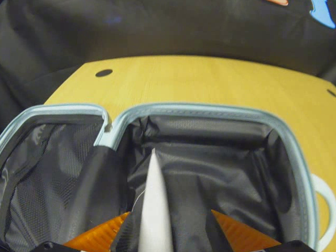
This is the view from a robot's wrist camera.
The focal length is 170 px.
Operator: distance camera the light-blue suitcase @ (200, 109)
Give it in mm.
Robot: 208 millimeters
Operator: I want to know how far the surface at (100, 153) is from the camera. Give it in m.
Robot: 0.166 meters
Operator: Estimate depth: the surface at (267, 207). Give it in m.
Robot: 0.154 meters
